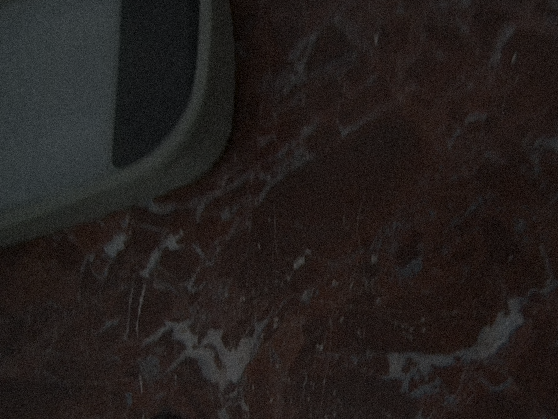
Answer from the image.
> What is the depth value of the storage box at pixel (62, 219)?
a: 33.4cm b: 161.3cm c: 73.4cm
a: 33.4cm
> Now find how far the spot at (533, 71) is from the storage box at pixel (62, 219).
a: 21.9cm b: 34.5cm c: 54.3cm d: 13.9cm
b: 34.5cm
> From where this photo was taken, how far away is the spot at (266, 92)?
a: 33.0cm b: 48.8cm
a: 33.0cm
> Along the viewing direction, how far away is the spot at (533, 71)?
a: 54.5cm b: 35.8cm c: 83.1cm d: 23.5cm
d: 23.5cm
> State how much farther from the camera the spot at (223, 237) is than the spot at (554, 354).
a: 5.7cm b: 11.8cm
b: 11.8cm
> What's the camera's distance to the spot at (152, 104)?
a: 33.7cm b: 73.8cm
a: 33.7cm
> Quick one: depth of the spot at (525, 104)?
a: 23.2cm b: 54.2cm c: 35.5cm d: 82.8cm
a: 23.2cm
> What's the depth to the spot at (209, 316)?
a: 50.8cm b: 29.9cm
b: 29.9cm
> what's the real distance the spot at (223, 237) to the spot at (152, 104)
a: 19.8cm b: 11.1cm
b: 11.1cm
